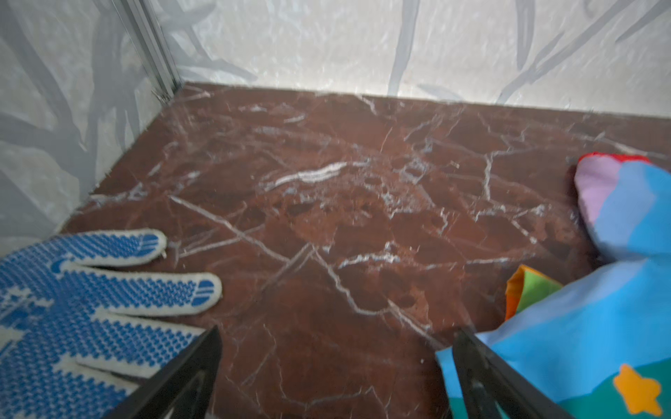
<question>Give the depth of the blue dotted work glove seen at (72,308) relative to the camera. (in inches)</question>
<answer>Approximately 6.4 in.</answer>
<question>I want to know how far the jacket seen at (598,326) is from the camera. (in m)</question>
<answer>That's 0.142 m.</answer>
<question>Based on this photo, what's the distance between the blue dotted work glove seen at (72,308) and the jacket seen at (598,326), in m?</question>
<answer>Estimated: 0.341 m.</answer>
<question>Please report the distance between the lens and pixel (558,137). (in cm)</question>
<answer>35.1 cm.</answer>
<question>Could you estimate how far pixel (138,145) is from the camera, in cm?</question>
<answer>Approximately 28.0 cm.</answer>
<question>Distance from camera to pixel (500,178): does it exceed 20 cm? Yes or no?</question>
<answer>yes</answer>
